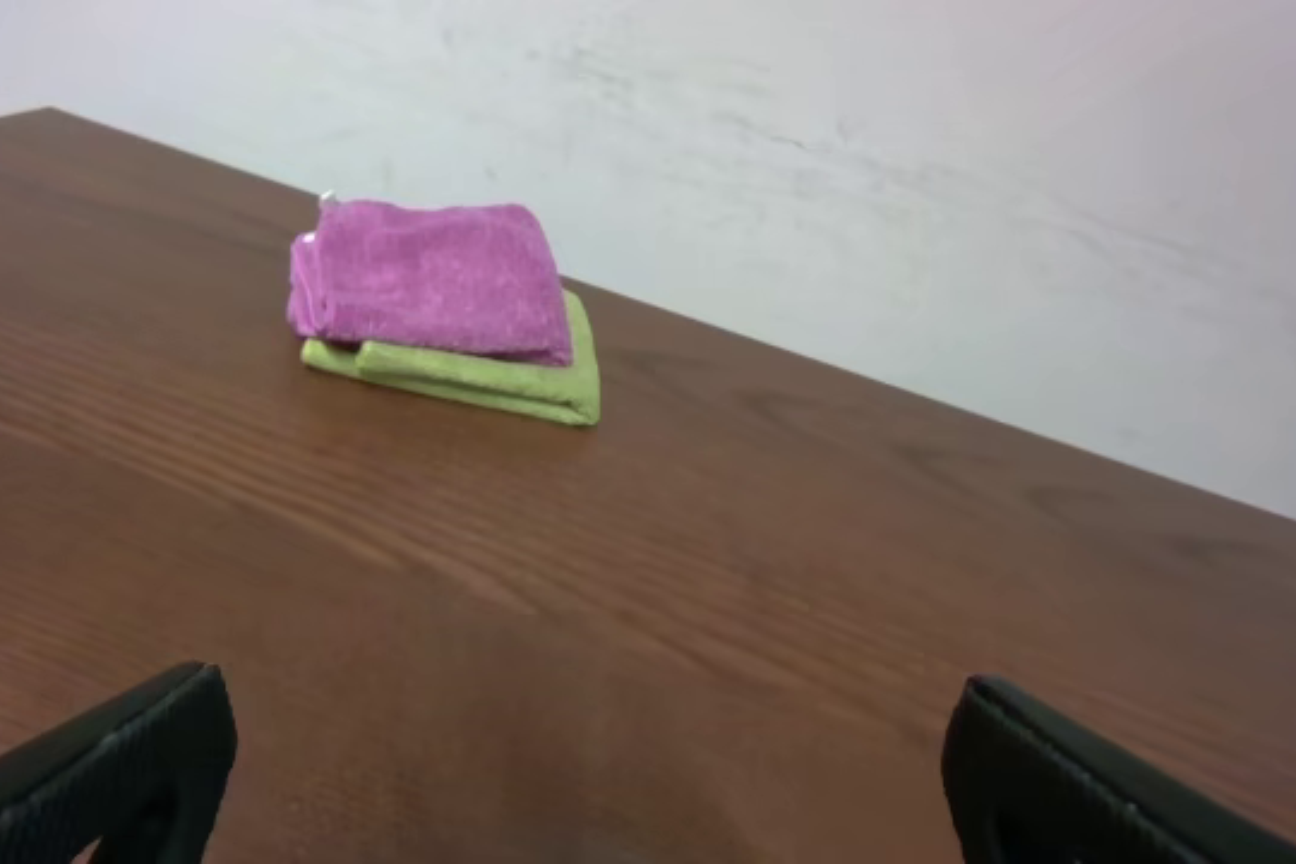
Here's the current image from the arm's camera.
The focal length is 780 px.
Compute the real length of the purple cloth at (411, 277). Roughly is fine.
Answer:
Around 6 inches.
